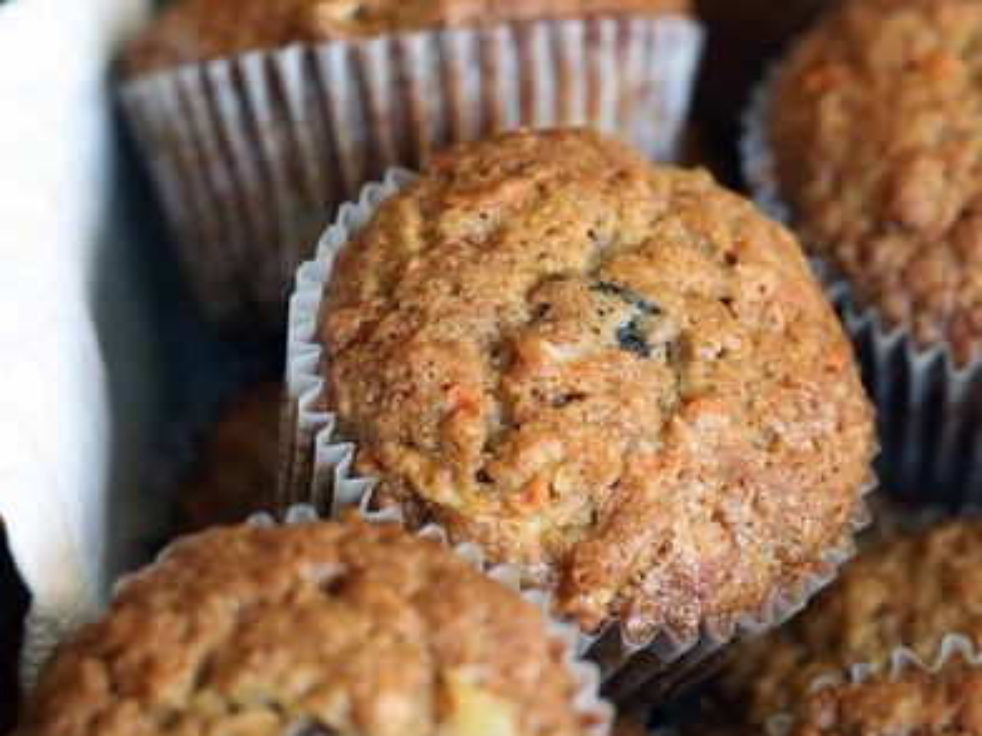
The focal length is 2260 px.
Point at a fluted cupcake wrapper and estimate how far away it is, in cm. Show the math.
Position in the image: (340, 488)
Edges: (290, 352), (732, 654)
Apparent size = sqrt((732 - 290)**2 + (654 - 352)**2) = 535 px
Real size ~ 6.9 cm
Depth = focal length * real size / apparent size = 2260 * 6.9 / 535 = 29.1 cm
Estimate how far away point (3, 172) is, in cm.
30.7
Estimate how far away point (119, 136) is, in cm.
36.9
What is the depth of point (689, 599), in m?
0.282
